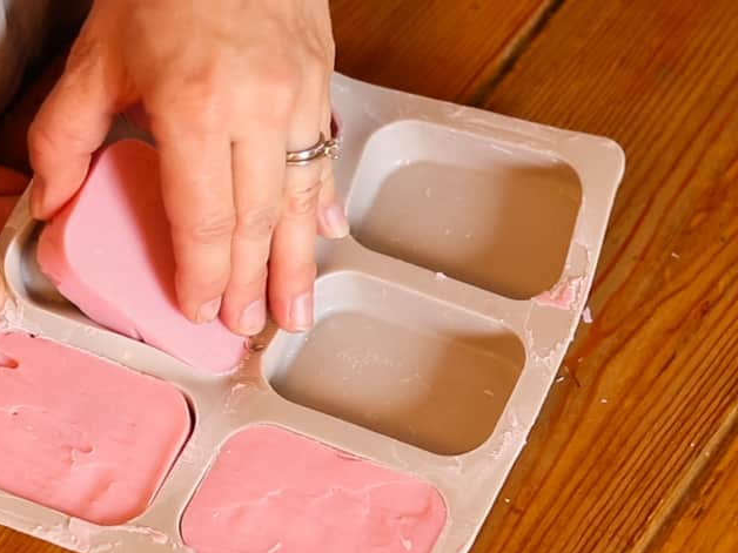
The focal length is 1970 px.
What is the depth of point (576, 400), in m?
0.60
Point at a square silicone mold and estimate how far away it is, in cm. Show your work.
Position in the image: (368, 352)
Endpoints: (29, 533), (622, 173)
Size in the image = sqrt((622 - 29)^2 + (533 - 173)^2) = 694 px
True size: about 21.5 cm
Depth = focal length * true size / size in the image = 1970 * 21.5 / 694 = 61.0 cm
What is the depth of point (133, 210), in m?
0.59
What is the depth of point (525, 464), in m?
0.59
